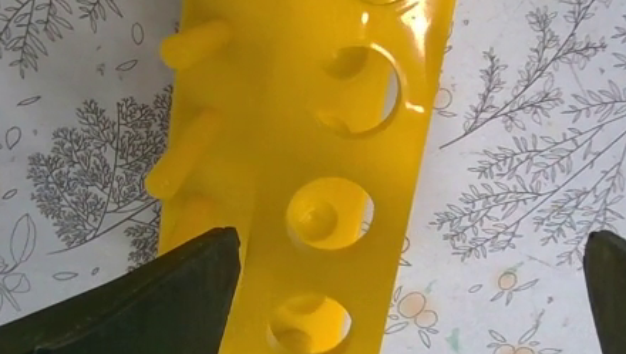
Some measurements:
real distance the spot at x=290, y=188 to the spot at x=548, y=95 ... 13.4 centimetres
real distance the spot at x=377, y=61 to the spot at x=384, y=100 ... 1.0 centimetres
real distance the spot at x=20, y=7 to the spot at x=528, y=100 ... 18.7 centimetres
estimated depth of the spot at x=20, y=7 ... 22.8 centimetres
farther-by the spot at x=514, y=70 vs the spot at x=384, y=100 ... 8.2 centimetres
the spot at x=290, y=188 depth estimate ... 15.0 centimetres
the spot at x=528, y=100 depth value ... 23.4 centimetres
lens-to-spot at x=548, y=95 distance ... 23.4 centimetres
